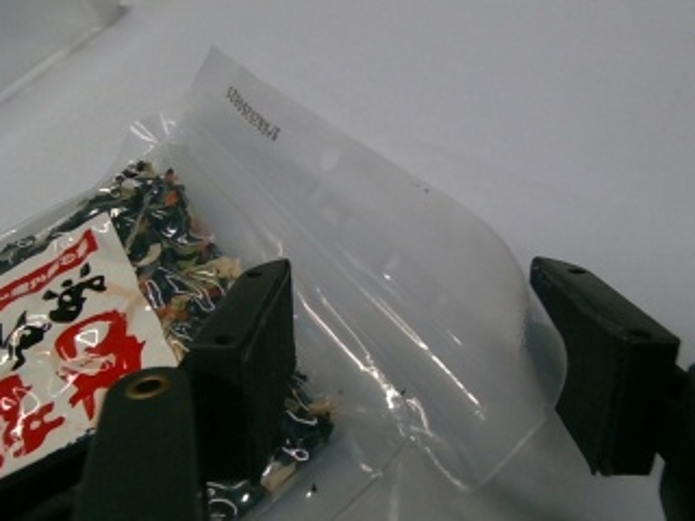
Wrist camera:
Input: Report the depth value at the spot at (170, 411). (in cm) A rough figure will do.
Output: 6 centimeters
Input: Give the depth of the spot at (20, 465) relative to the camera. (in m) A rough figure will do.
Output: 0.12 meters
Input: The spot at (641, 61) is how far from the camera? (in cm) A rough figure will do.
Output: 16 centimeters
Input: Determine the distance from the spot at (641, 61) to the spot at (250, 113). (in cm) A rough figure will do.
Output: 16 centimeters
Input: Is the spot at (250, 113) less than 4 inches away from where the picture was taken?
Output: no
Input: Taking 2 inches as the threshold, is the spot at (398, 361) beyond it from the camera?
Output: yes
